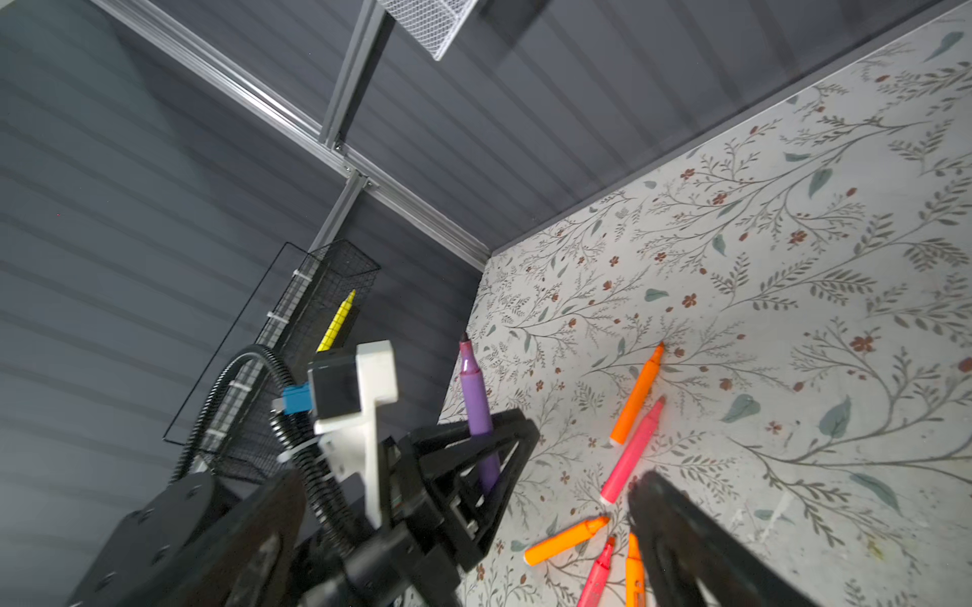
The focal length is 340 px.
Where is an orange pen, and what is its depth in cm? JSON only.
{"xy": [646, 378], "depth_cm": 38.0}
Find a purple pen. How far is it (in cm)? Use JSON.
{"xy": [471, 376], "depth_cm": 21.6}
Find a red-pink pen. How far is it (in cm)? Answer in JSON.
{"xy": [595, 584], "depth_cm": 32.8}
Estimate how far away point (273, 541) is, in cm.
8.1
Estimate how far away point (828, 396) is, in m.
0.27
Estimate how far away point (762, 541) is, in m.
0.26
